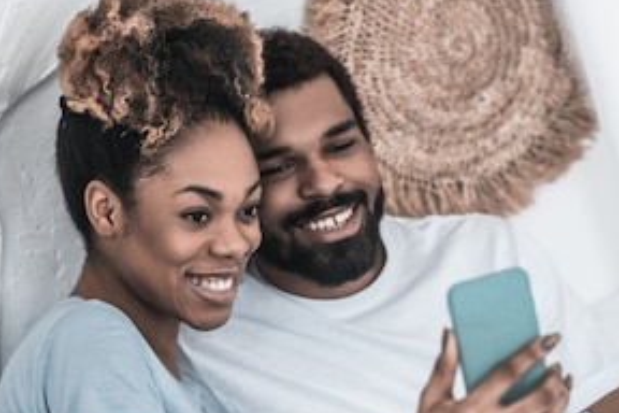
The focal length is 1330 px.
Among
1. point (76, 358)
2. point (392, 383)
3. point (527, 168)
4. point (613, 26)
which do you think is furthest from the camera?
point (527, 168)

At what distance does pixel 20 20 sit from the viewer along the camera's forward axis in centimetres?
149

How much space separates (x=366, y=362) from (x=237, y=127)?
369mm

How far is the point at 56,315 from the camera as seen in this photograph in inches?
48.3

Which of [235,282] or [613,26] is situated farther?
[235,282]

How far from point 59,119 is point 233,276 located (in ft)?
1.05

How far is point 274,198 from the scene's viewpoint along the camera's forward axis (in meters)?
1.57

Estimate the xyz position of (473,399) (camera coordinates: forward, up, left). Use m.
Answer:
(0.98, -0.14, -0.12)

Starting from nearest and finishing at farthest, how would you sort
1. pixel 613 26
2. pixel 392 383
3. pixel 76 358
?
pixel 613 26
pixel 76 358
pixel 392 383

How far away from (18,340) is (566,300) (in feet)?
2.31

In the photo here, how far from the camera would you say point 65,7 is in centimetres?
157

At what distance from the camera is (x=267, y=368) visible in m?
1.52

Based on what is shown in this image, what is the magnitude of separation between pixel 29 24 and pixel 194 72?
0.98ft

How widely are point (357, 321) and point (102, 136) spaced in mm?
456

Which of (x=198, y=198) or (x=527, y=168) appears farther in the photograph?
(x=527, y=168)

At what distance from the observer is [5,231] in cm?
150

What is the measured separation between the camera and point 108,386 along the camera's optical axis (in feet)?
3.72

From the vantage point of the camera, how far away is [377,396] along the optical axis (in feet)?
5.01

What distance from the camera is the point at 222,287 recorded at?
132 centimetres

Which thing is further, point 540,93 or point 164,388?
point 540,93

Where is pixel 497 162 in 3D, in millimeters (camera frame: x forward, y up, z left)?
(2001, 64, -277)

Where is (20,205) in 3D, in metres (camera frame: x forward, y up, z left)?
(1.51, 0.00, 0.33)

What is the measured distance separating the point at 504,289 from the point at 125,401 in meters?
0.35
